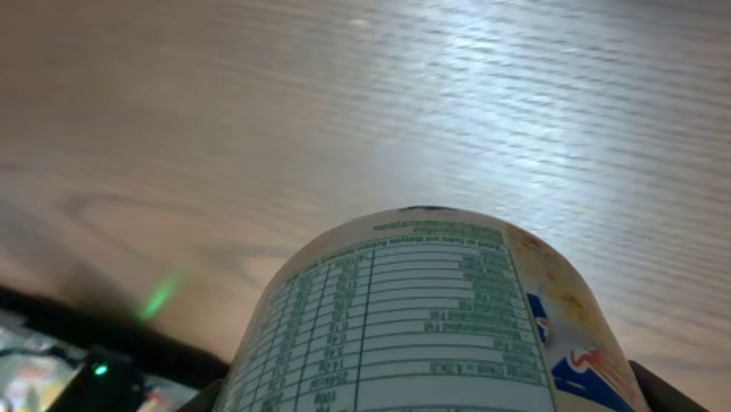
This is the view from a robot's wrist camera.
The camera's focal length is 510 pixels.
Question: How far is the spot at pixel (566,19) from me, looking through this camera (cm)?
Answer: 14.3

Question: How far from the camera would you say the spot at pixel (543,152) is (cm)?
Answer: 17.7

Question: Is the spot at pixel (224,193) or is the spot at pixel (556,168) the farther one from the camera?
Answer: spot at pixel (224,193)

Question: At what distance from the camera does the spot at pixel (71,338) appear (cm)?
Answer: 49.5

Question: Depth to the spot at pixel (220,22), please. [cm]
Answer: 19.5

